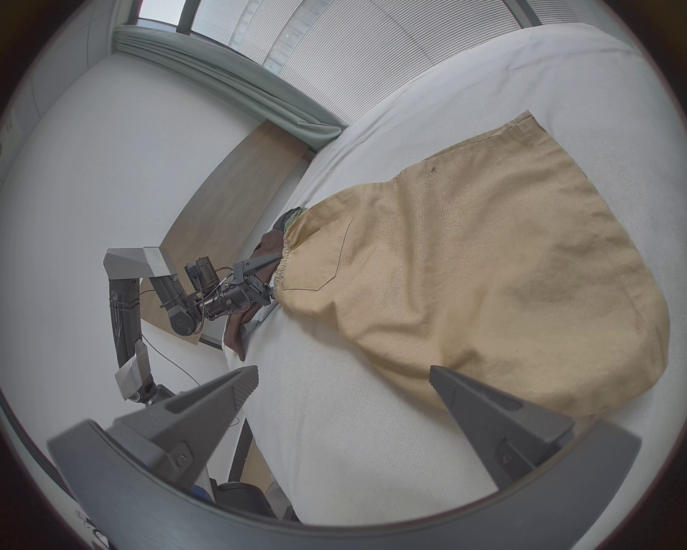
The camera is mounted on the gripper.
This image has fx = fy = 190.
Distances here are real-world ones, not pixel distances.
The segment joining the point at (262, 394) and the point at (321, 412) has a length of 17.7 centimeters.
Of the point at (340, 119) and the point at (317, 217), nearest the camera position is the point at (317, 217).
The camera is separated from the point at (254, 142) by 98.9 centimeters.
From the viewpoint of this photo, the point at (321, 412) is 17.6 centimeters away.
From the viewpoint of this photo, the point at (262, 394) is 28.6 centimeters away.
